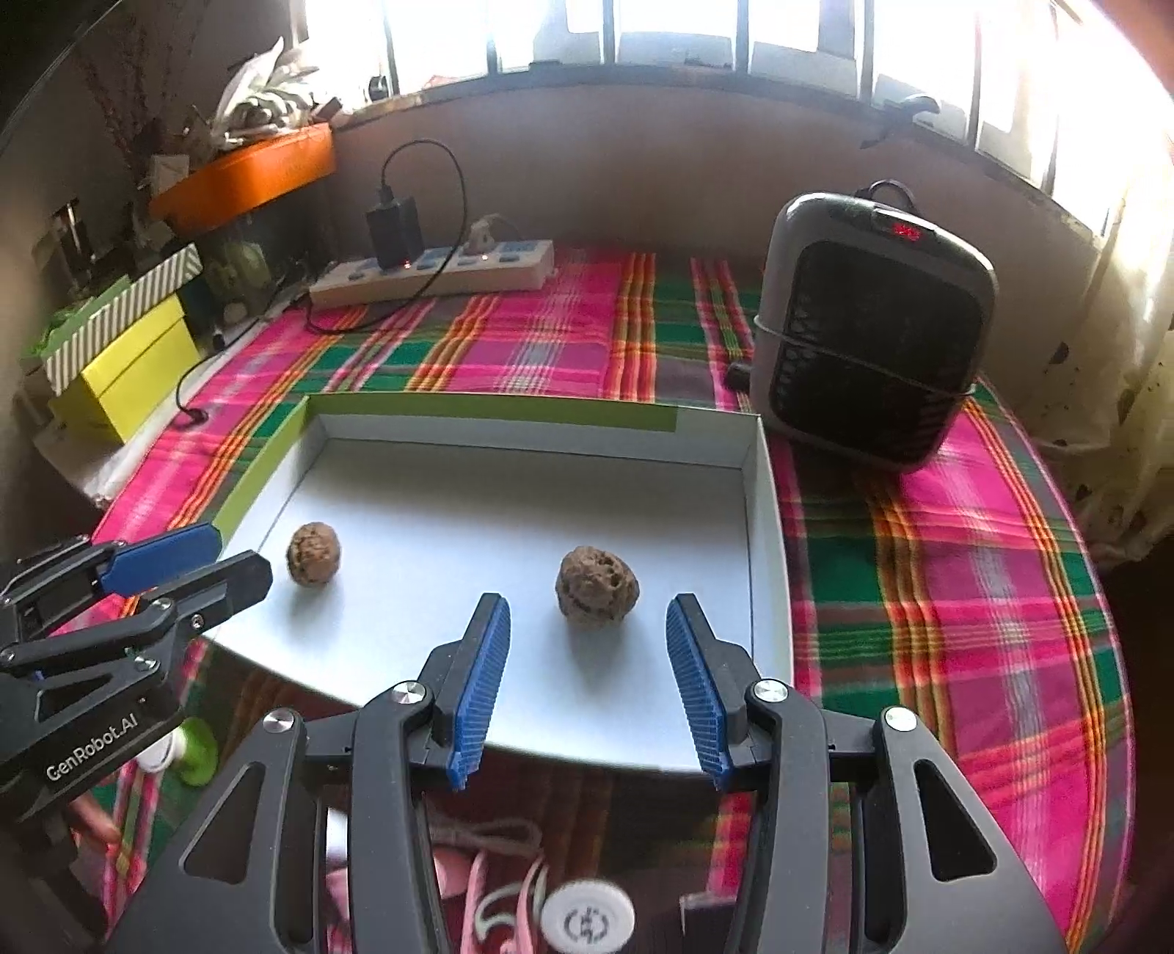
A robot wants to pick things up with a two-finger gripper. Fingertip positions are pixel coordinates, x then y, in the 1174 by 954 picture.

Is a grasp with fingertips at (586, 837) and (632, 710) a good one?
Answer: Yes

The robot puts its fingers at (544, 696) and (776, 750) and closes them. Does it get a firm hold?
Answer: No

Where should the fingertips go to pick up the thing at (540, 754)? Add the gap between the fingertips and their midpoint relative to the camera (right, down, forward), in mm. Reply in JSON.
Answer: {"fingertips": [[584, 806], [595, 734]], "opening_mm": 25, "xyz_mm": [2, 87, 123]}

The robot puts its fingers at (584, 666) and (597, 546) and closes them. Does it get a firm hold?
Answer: Yes

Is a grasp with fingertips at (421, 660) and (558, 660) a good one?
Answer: No

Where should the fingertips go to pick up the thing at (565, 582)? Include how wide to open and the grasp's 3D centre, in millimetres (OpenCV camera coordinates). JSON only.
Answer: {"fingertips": [[529, 602], [663, 600]], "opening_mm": 51, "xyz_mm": [5, 41, 166]}

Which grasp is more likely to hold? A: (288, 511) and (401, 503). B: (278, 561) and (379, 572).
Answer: B

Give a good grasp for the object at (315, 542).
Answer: [[285, 605], [363, 532]]

